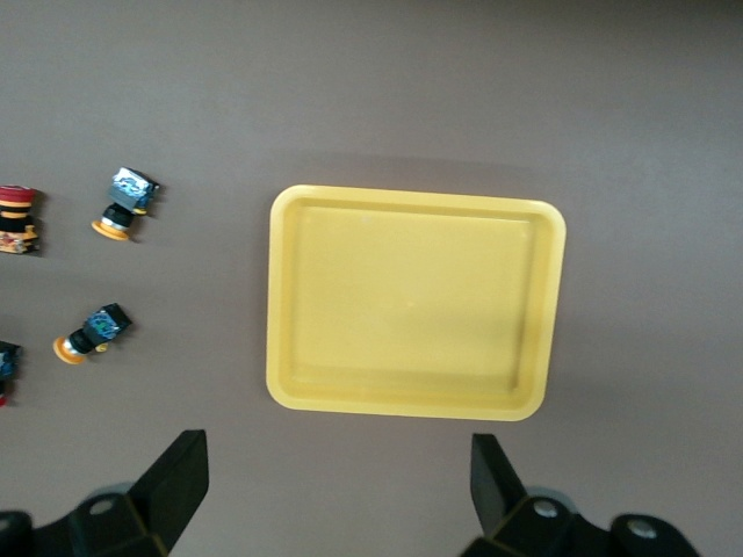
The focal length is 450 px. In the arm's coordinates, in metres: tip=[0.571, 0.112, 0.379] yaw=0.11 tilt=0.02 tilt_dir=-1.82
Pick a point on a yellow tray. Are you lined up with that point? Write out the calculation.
Yellow tray: pixel (413, 301)
Spot straight below the gripper: (364, 289)
Error right in the image ≈ 0.060 m
Error up in the image ≈ -0.016 m
Image right, in the arm's axes = (cos(yaw), sin(yaw)) = (cos(0.11), sin(0.11)) = (0.994, 0.110)
Image up, in the arm's axes = (-sin(yaw), cos(yaw)) = (-0.110, 0.994)
Move = error right × image right + error up × image up = 0.060 × (0.994, 0.110) + (-0.016) × (-0.110, 0.994) = (0.061, -0.009) m
Target = tip + move = (0.571, 0.112) + (0.061, -0.009) = (0.632, 0.103) m
Distance to move = √(0.061² + (-0.009)²) = 0.062 m
Lined up (within 0.02 m)? 0.062 ≥ 0.02, so no
